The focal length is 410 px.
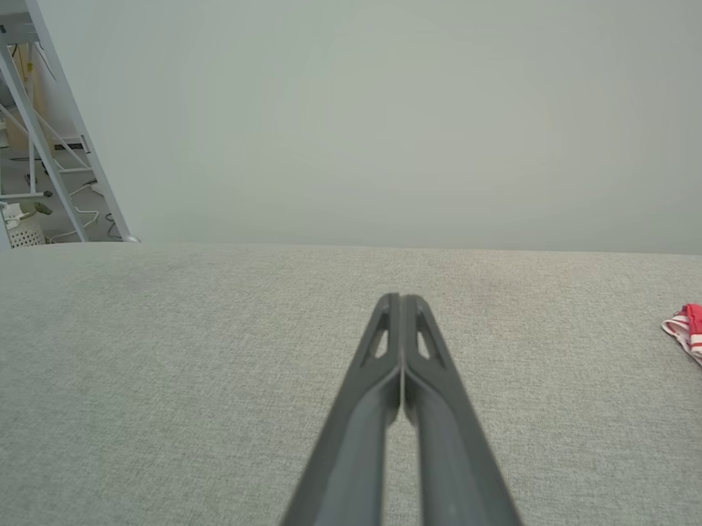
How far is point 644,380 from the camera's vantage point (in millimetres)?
256

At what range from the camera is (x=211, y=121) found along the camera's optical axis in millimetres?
712

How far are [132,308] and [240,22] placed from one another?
45.6 centimetres

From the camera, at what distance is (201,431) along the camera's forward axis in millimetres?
265

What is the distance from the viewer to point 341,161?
2.212 ft

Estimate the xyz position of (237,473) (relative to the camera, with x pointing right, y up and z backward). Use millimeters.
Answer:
(-66, -122, -238)

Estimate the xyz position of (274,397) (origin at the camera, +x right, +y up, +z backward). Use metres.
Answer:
(-0.052, -0.093, -0.282)

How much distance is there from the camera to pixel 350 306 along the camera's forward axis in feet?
1.205

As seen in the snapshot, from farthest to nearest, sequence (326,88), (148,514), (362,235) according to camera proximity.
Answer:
(362,235), (326,88), (148,514)

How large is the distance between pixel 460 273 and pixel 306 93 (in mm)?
397

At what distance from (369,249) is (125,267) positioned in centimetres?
28.5

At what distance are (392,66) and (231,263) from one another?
0.358m

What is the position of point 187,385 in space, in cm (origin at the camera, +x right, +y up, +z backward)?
(-11.8, -8.9, -30.1)

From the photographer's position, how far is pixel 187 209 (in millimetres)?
829

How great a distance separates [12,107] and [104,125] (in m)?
2.069

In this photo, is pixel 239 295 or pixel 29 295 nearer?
pixel 239 295

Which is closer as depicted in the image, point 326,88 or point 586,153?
point 586,153

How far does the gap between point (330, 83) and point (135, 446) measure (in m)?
0.535

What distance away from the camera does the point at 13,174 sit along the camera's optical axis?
249.4 cm

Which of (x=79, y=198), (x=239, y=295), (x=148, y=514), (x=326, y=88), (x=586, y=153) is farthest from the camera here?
(x=79, y=198)

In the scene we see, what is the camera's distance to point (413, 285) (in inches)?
15.46

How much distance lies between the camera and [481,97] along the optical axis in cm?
55.9
